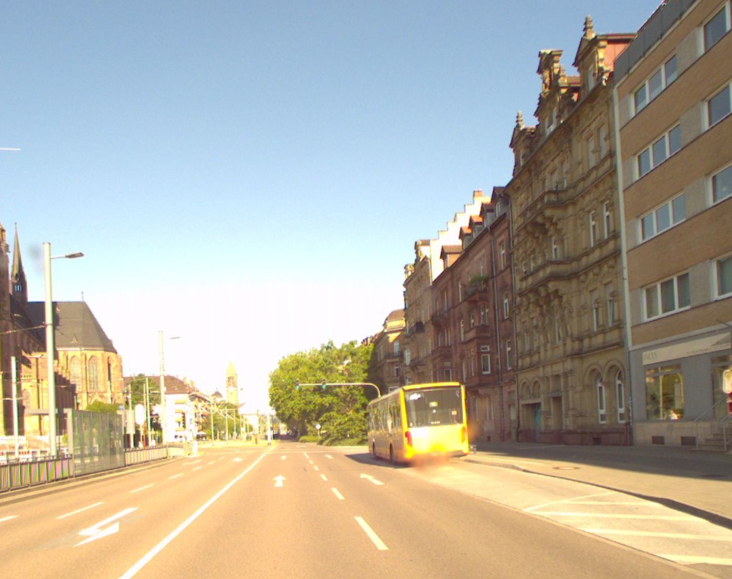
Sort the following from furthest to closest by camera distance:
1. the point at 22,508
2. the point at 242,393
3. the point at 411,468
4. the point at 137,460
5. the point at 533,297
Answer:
the point at 242,393 > the point at 533,297 > the point at 137,460 > the point at 411,468 > the point at 22,508

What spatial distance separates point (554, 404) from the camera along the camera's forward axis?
37003 mm

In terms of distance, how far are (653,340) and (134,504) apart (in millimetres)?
23461

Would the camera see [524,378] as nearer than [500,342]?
Yes

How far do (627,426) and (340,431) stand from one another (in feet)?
121

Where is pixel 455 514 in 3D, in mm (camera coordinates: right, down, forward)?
(1558, 3902, 10629)

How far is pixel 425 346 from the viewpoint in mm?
71376

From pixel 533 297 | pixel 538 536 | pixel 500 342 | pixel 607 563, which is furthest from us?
pixel 500 342

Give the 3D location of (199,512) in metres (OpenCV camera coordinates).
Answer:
(-3.27, 4.24, 11.15)

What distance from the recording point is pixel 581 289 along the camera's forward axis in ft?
116

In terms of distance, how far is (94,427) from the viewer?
2440 centimetres

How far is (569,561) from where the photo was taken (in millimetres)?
6814

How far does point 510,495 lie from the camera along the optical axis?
43.7 ft

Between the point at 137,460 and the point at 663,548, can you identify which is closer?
the point at 663,548

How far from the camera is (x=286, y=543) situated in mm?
7853

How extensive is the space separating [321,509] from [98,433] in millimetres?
17932

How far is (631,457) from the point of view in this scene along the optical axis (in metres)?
22.0

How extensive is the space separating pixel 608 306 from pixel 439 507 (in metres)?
23.9

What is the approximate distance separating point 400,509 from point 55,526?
6522mm

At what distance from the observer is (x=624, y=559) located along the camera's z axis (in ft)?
23.0

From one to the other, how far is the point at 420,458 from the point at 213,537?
16535 mm

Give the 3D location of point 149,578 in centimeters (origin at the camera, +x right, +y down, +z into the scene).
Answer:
(-230, 298, 583)

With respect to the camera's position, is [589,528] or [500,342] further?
[500,342]
